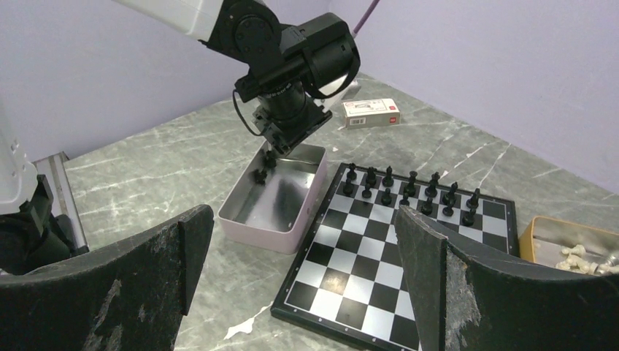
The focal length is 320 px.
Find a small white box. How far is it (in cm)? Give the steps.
Location: (368, 112)
Endpoints: (345, 115), (399, 111)
Size in the image = sqrt((399 - 345)^2 + (115 - 111)^2) = 54 px
Physical size ≈ 11.2 cm
Depth = focal length * physical size / size in the image = 320 * 11.2 / 54 = 66.4 cm
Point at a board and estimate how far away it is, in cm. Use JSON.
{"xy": [342, 297], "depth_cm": 38.5}
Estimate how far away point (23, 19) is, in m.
0.50
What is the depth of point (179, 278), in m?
0.12
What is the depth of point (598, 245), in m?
0.42
